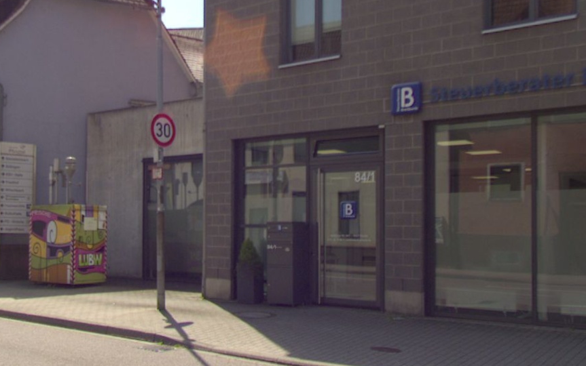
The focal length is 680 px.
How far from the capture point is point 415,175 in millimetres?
11038

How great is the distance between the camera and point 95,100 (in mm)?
18734

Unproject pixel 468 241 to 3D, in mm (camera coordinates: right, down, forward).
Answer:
(2581, 868, 10853)

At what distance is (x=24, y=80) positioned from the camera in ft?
57.1

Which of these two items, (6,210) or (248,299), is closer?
(248,299)

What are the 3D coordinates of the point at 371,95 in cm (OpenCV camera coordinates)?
(121, -138, 1145)

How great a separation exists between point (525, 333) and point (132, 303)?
6.31 m

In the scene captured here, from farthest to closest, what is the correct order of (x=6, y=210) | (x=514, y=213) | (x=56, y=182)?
(x=6, y=210)
(x=56, y=182)
(x=514, y=213)

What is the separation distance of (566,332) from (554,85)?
3.24 metres

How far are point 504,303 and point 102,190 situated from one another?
11.0 meters

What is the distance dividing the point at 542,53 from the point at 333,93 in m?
3.17

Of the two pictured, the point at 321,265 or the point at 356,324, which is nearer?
the point at 356,324

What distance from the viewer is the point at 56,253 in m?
15.0

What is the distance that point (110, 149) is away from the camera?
58.5ft

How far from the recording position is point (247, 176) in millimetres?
12947

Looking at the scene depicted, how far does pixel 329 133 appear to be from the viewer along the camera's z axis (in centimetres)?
1198

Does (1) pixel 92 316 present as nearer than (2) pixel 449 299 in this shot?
Yes

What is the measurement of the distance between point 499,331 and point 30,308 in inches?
292

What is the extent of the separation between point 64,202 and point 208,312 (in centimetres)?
604

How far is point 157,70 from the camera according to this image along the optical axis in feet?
66.0

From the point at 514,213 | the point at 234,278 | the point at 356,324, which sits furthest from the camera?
the point at 234,278

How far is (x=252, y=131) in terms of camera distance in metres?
12.5

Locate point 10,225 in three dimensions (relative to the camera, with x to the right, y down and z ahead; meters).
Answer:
(-7.25, 1.04, 16.50)
